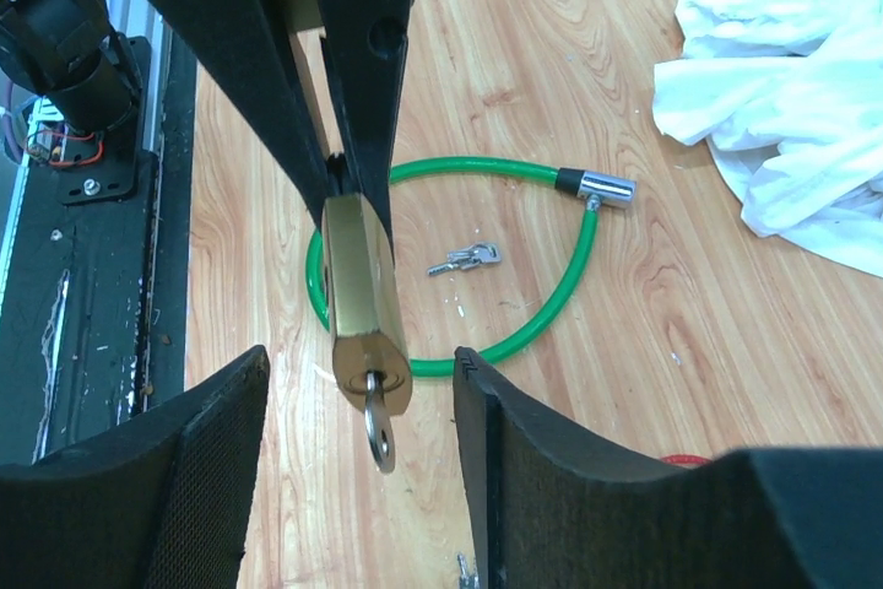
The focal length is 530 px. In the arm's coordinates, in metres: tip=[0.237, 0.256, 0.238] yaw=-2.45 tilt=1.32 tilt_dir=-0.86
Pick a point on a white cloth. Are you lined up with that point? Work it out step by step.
White cloth: at (784, 86)
Spot straight below the gripper: (362, 360)
Error right in the picture: about 0.277 m
Error up in the picture: about 0.242 m
Picture right, in the arm's axes = (cos(yaw), sin(yaw)) = (cos(-2.45), sin(-2.45)) = (-0.770, -0.638)
Picture up, in the arm's axes = (-sin(yaw), cos(yaw)) = (0.638, -0.770)
Move = error right * picture right + error up * picture up = 0.277 * (-0.770, -0.638) + 0.242 * (0.638, -0.770) = (-0.059, -0.363) m
Target = tip + move = (0.237, 0.256) + (-0.059, -0.363) = (0.178, -0.107) m
Distance to move = sqrt((-0.059)^2 + (-0.363)^2) = 0.368 m
Lined up (within 0.02 m)? 0.368 >= 0.02, so no
